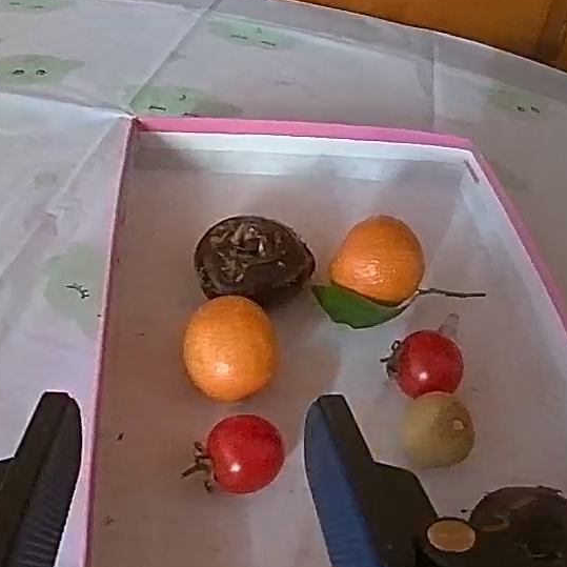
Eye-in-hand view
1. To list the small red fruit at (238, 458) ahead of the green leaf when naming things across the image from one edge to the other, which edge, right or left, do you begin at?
Left.
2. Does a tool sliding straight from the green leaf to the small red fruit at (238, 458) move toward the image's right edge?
No.
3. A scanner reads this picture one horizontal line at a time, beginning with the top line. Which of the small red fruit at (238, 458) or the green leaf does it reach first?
The green leaf.
